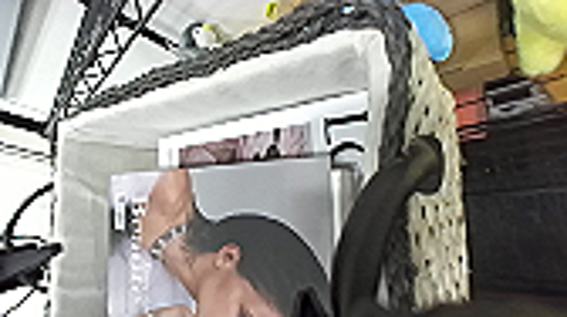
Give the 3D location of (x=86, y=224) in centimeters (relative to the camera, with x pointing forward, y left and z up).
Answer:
(32.5, 21.0, -7.0)

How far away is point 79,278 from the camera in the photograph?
0.320 m

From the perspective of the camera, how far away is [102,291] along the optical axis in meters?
0.332

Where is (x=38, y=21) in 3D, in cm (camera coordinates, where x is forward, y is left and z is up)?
(82.7, 66.9, 39.4)

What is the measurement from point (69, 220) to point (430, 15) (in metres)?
0.504

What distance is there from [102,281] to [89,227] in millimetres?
64

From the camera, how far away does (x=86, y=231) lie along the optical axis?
12.83 inches

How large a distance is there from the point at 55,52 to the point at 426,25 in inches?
42.51

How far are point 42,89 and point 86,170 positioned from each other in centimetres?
111.6

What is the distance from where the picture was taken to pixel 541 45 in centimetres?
30.8

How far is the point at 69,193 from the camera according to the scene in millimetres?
316

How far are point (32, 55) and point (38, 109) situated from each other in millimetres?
435

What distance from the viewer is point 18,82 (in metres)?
1.110

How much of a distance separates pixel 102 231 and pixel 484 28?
0.534m

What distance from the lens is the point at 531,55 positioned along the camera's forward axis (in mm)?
324

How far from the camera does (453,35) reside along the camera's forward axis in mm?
404

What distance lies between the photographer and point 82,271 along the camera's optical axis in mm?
323

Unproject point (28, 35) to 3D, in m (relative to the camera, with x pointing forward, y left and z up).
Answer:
(0.873, 0.737, 0.376)
